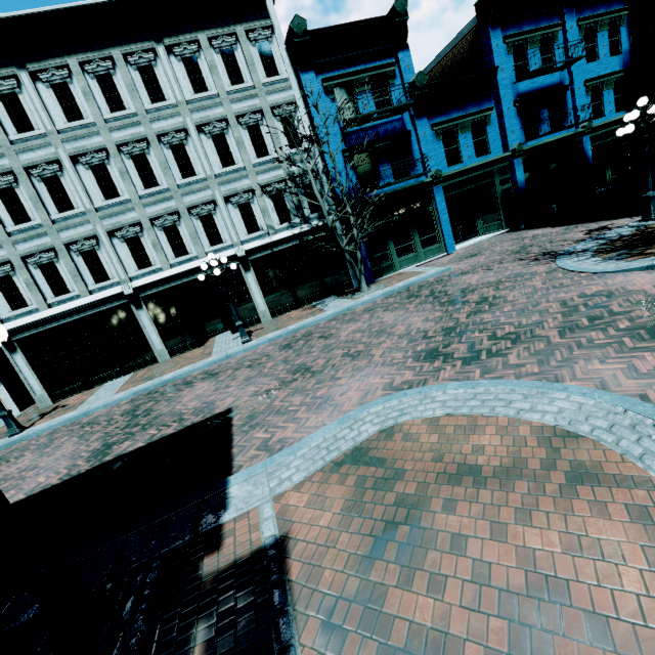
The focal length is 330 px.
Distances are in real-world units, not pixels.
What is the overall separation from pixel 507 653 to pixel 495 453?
199 cm

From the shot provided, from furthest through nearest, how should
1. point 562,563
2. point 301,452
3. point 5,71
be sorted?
point 5,71, point 301,452, point 562,563

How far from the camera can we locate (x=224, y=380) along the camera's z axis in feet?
32.6

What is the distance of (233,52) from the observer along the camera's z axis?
14.0m

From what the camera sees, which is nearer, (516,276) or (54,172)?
(516,276)

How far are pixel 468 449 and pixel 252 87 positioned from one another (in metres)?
16.7

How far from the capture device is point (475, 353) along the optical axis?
20.9 feet

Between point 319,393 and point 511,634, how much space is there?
16.3 feet

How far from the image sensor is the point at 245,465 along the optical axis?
5328mm

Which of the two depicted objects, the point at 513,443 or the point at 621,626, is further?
the point at 513,443

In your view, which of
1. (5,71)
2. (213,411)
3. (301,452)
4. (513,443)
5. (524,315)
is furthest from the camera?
(5,71)

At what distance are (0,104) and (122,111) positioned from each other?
4.05 metres

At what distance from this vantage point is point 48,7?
11.6m

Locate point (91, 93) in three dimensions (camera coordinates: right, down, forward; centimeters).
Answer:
(-918, -910, 1275)

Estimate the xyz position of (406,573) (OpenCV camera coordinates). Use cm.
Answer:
(68, 210, 279)

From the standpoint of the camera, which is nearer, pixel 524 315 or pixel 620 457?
pixel 620 457

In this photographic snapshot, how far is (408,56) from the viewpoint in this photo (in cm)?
1543

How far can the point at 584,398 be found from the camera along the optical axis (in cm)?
419

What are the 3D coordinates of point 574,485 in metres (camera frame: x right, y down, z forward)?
(2.35, 1.50, 3.11)

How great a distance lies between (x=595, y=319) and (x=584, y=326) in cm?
34

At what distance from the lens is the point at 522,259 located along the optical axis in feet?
39.3

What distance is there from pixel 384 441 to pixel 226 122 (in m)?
15.3

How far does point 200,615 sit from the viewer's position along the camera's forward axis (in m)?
3.05
